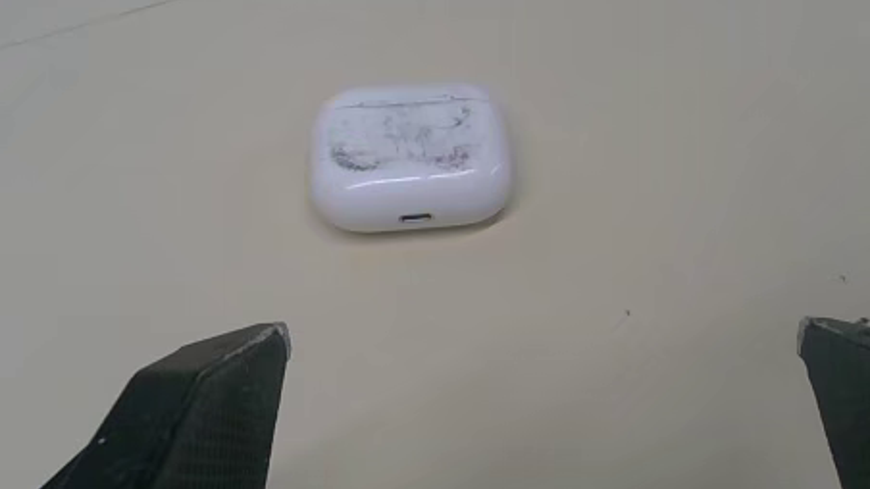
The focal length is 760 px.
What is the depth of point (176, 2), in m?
0.271
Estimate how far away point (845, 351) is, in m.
0.089
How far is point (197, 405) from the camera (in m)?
0.071
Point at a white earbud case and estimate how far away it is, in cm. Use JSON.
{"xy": [414, 156], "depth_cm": 18.7}
